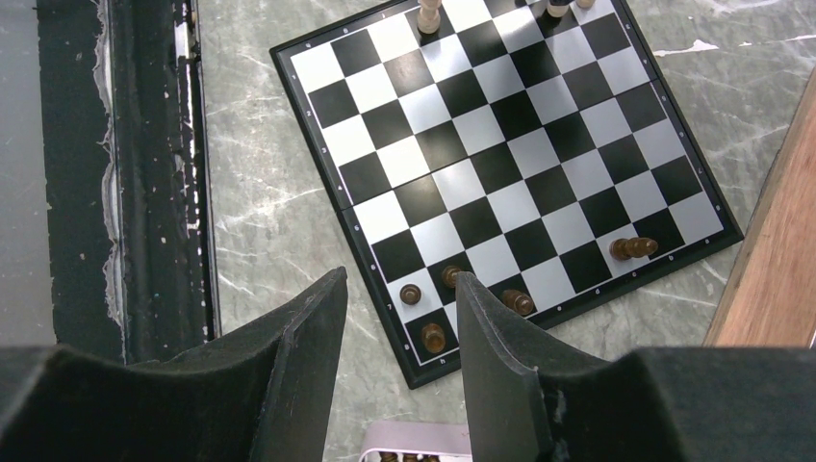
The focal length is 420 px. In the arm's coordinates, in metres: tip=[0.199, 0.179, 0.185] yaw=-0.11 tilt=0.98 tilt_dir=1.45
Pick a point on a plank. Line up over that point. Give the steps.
Plank: pixel (766, 310)
Where the gripper would land: (405, 278)
Offset right in the image ≈ 0.277 m
Offset up in the image ≈ -0.026 m
Image right, in the arm's axes = (cos(yaw), sin(yaw)) = (cos(-0.11), sin(-0.11)) = (0.994, -0.110)
Image up, in the arm's axes = (-sin(yaw), cos(yaw)) = (0.110, 0.994)
Move = offset right × image right + offset up × image up = 0.277 × (0.994, -0.110) + (-0.026) × (0.110, 0.994) = (0.272, -0.056) m
Target = tip + move = (0.199, 0.179) + (0.272, -0.056) = (0.471, 0.123) m
Length of the move = √(0.272² + (-0.056)²) = 0.278 m
Lined up already (within 0.02 m)? 0.278 ≥ 0.02, so no
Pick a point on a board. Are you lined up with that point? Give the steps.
Board: pixel (502, 144)
Where the gripper would land: (405, 278)
Offset right in the image ≈ 0.075 m
Offset up in the image ≈ 0.102 m
Image right, in the arm's axes = (cos(yaw), sin(yaw)) = (cos(-0.11), sin(-0.11)) = (0.994, -0.110)
Image up, in the arm's axes = (-sin(yaw), cos(yaw)) = (0.110, 0.994)
Move = offset right × image right + offset up × image up = 0.075 × (0.994, -0.110) + 0.102 × (0.110, 0.994) = (0.086, 0.093) m
Target = tip + move = (0.199, 0.179) + (0.086, 0.093) = (0.285, 0.272) m
Length of the move = √(0.086² + 0.093²) = 0.127 m
Lined up (within 0.02 m)? 0.127 ≥ 0.02, so no
